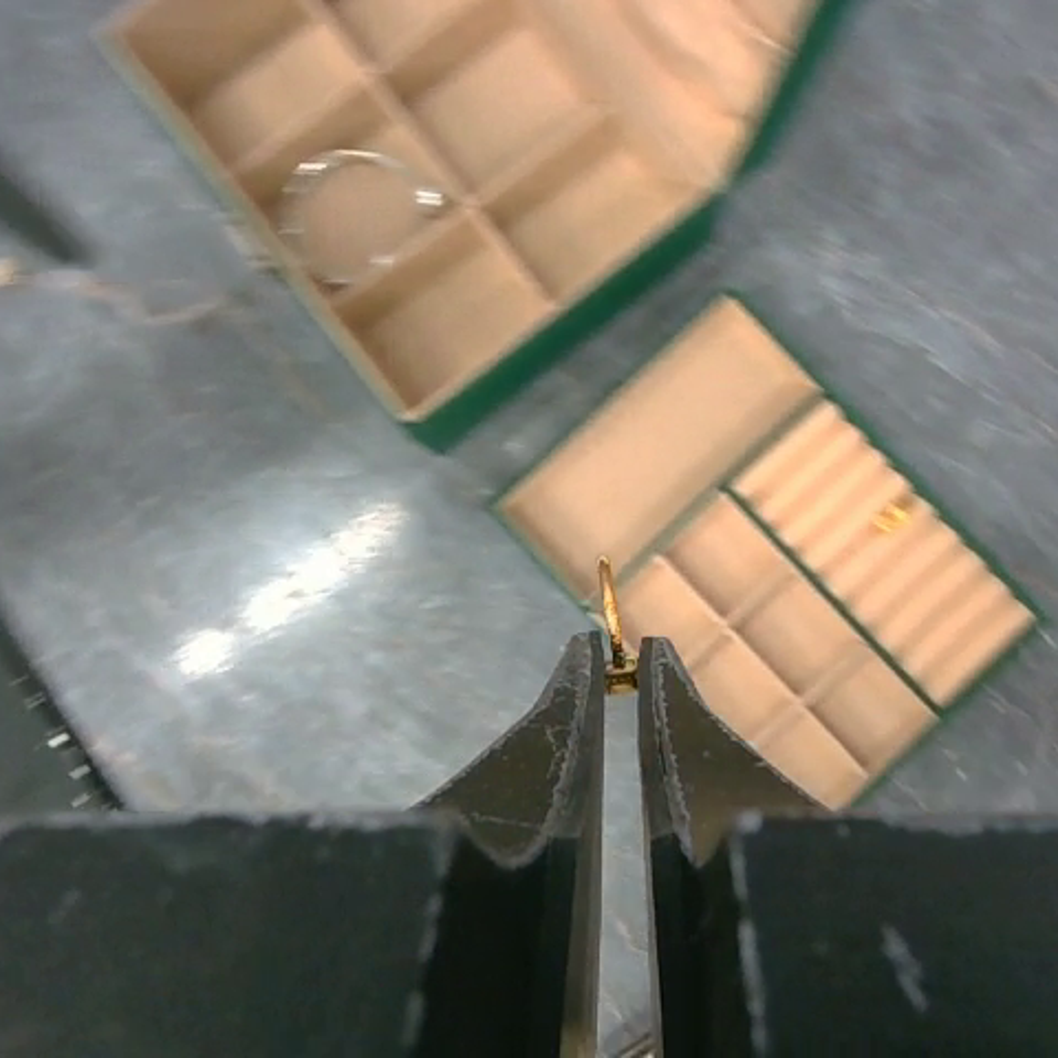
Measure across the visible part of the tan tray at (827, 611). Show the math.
Actual size: about 21.6 cm
Edge pixels: (610, 399), (922, 732)
Size in pixels = sqrt((922 - 610)^2 + (732 - 399)^2) = 456 px
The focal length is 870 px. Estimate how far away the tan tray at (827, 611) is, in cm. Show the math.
Distance = focal length * actual size / size in pixels = 870 * 21.6 / 456 = 41.2 cm
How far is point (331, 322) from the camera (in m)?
0.368
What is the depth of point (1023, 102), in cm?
43.0
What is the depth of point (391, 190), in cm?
42.5
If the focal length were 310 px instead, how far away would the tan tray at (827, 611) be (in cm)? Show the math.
Distance = focal length * actual size / size in pixels = 310 * 21.6 / 456 = 14.7 cm
